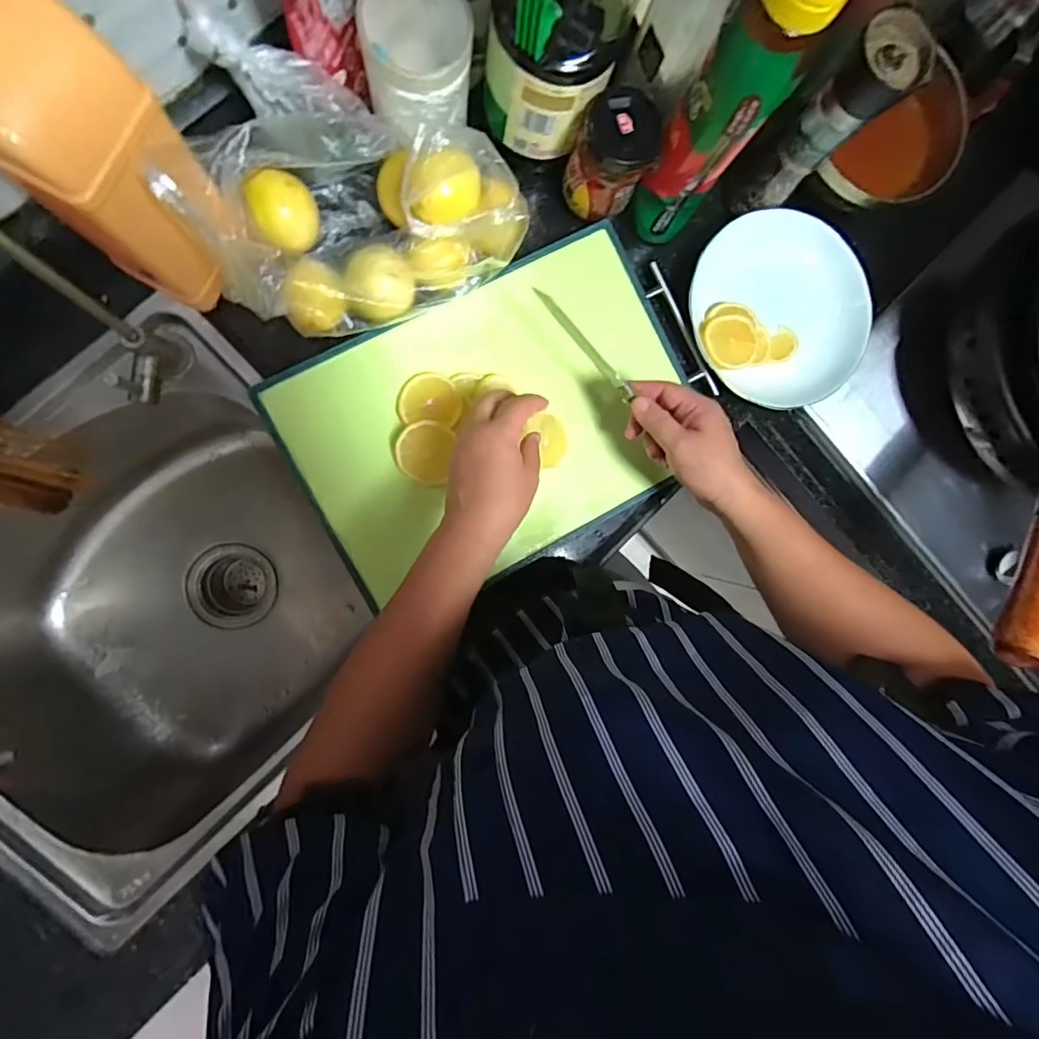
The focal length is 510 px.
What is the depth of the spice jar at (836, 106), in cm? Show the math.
Edges: (732, 212), (924, 20)
Actual size ~ 24.1 cm
Size in the image = sqrt((924 - 732)**2 + (212 - 20)**2) = 272 px
Depth = focal length * actual size / size in the image = 510 * 24.1 / 272 = 45.2 cm
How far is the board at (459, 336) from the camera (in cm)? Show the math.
Edges: (318, 510), (664, 338)
Actual size ~ 36.6 cm
Size in the image = sqrt((664 - 318)**2 + (510 - 338)**2) = 386 px
Depth = focal length * actual size / size in the image = 510 * 36.6 / 386 = 48.4 cm
